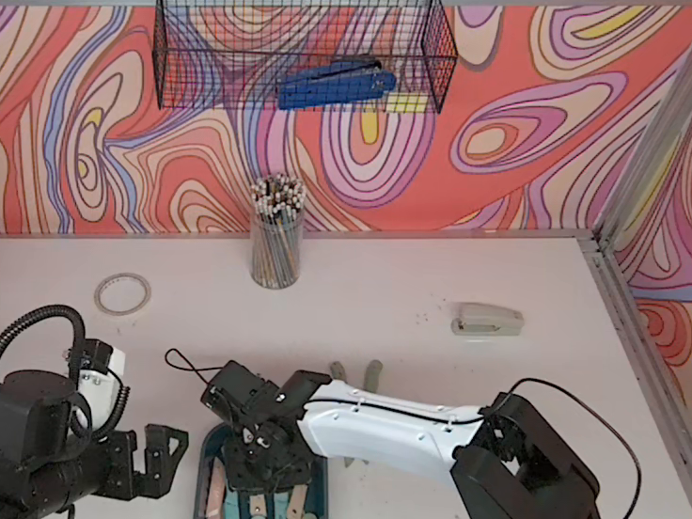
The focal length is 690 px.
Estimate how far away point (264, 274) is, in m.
1.136
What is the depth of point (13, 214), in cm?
123.4
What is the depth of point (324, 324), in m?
1.108
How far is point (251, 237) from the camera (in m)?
1.102
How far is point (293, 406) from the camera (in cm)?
67.8
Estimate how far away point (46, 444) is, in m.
0.547
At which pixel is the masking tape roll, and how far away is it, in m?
(149, 293), 1.147 m
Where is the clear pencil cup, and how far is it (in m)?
(277, 203), 1.023 m
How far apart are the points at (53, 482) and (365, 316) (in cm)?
65.8
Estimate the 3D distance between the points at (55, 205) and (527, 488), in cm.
92.8
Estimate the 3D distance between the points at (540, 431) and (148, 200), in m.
0.825
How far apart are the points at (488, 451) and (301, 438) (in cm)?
18.2
